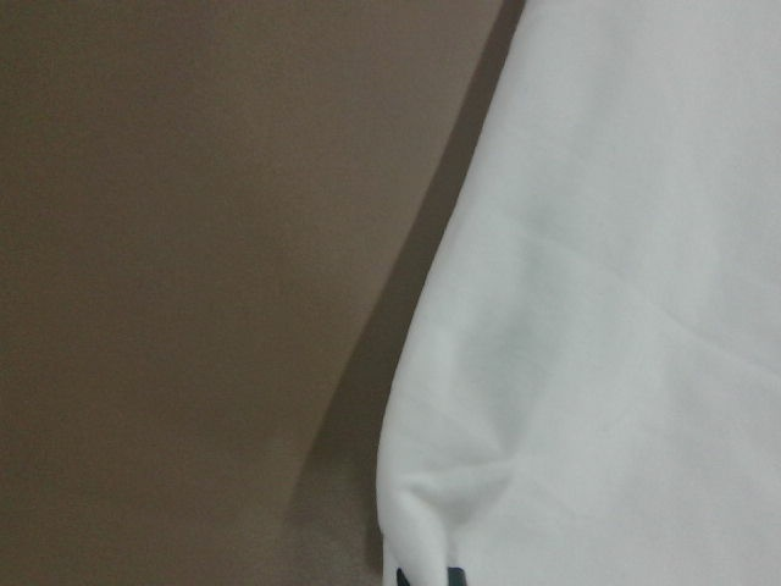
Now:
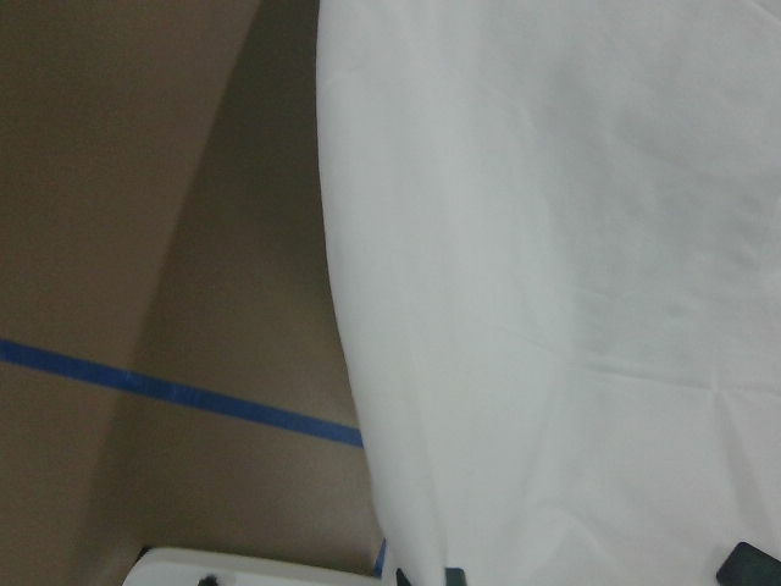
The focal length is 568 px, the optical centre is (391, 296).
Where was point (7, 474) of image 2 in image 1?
out of view
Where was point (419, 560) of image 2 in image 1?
moved
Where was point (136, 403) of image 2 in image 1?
out of view
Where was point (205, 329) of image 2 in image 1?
out of view
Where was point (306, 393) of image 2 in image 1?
out of view
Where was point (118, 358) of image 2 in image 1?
out of view
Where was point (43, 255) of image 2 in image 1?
out of view
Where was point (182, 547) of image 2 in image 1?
out of view
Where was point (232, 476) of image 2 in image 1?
out of view
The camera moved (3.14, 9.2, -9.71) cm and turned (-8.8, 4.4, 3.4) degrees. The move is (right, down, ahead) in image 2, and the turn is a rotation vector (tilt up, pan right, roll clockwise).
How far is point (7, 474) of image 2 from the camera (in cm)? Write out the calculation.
Match in image 1: out of view, so can't triangulate
Estimated depth ≈ 26.1 cm
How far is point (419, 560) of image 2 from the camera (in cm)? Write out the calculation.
Match in image 1: it moved, so can't triangulate
Estimated depth ≈ 14.6 cm
